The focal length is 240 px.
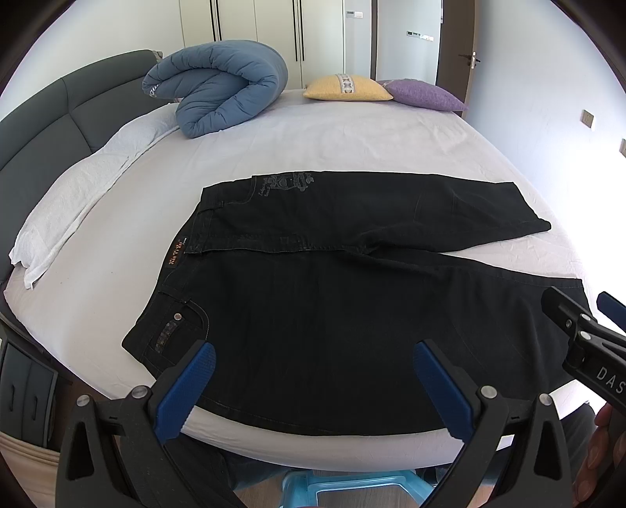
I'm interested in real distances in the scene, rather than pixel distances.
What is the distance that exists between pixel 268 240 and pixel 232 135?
21.26 inches

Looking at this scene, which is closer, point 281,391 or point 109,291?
point 281,391

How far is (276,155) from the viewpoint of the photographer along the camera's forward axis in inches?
21.46

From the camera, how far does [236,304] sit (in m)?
0.29

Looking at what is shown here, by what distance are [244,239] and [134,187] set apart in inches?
20.32

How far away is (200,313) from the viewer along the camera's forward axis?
0.915ft

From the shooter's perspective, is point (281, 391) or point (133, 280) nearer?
point (281, 391)

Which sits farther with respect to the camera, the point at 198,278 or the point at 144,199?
the point at 144,199

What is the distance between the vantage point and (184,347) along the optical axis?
25.1 cm

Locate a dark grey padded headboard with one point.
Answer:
(51,117)

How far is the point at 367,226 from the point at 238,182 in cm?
26.8

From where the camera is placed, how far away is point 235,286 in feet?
0.99

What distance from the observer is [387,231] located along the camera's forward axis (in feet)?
1.13

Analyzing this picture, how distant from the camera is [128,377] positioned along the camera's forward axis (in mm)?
236

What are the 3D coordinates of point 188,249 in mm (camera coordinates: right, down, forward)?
(-196, -31, 344)

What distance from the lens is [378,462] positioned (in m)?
0.18

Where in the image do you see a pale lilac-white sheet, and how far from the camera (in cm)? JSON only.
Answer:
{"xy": [352, 136], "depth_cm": 60.0}

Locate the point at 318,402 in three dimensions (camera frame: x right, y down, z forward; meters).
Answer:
(0.006, 0.135, 0.217)

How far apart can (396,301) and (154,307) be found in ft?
1.07
